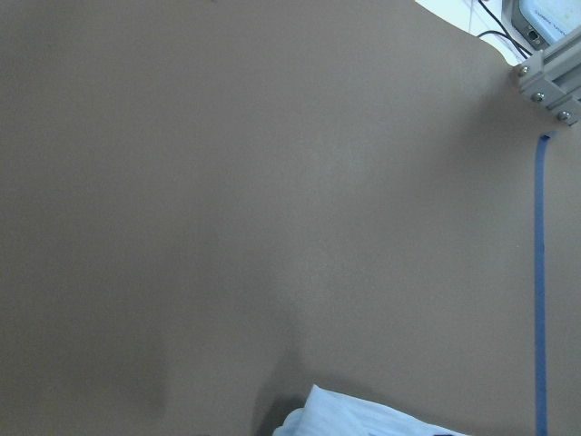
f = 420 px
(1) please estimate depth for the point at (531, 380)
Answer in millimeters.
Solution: 265
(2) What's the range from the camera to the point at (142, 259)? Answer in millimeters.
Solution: 189
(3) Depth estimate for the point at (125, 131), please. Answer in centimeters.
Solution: 20.6
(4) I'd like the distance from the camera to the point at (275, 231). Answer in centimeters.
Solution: 22.2
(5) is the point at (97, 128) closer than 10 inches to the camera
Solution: yes
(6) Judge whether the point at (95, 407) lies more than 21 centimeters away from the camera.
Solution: no
